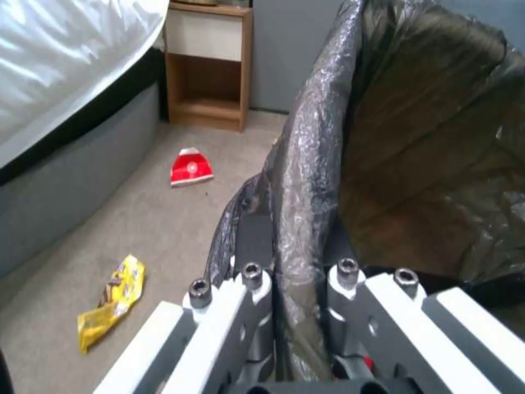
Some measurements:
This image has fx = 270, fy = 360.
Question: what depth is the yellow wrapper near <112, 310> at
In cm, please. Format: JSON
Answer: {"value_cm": 57.9}

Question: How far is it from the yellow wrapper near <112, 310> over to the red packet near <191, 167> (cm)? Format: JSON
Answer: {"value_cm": 53.3}

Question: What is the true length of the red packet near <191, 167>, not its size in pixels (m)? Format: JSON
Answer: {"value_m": 0.150}

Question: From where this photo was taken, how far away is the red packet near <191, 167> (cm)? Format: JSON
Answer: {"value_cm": 103.4}

